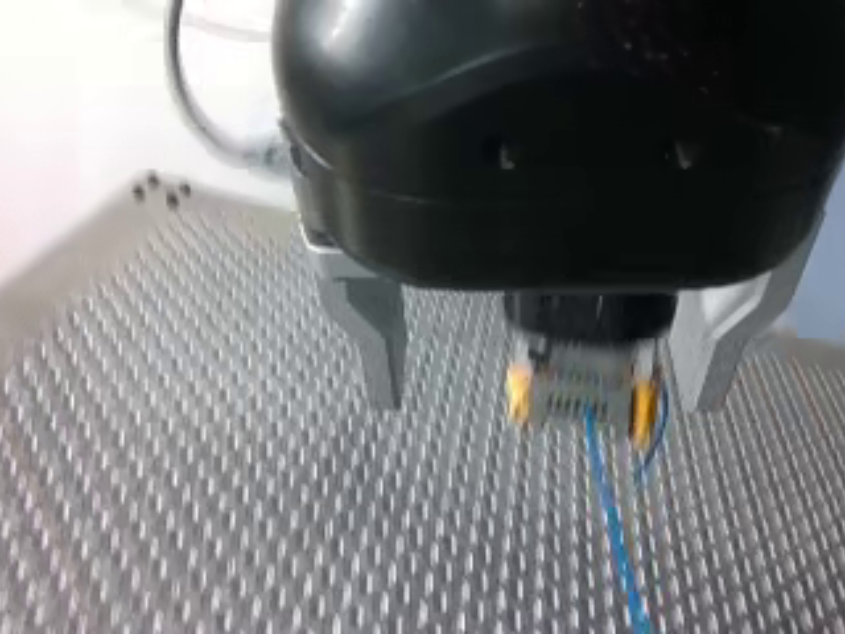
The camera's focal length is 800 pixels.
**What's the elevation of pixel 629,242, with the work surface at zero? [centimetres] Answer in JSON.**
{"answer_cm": 30.2}

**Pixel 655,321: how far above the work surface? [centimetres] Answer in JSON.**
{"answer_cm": 19.4}

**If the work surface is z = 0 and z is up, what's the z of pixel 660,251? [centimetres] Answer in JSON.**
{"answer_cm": 30.1}

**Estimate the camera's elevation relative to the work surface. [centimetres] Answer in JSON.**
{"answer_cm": 33.9}

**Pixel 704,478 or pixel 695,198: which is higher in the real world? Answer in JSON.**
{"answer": "pixel 695,198"}

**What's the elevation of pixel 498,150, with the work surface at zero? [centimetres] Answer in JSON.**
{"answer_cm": 31.1}

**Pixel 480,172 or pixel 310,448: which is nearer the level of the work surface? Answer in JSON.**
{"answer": "pixel 310,448"}

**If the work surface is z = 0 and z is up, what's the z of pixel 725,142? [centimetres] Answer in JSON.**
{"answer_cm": 31.7}

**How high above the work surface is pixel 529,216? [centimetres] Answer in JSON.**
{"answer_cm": 30.3}

